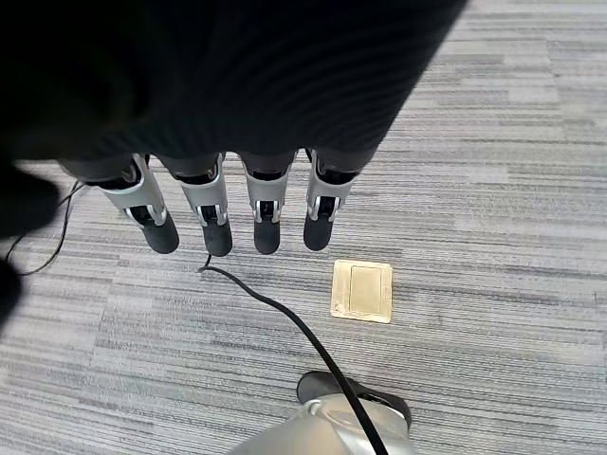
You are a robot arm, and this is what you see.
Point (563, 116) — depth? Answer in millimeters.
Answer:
The depth is 632 mm.
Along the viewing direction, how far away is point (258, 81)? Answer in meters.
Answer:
It's roughly 0.063 m from the lens.
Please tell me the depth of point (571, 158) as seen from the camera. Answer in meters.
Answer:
Roughly 0.607 m.
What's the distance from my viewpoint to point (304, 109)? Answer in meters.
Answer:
0.071 m, roughly.
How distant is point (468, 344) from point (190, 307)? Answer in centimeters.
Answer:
54.4 cm or so.
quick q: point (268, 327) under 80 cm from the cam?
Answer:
yes
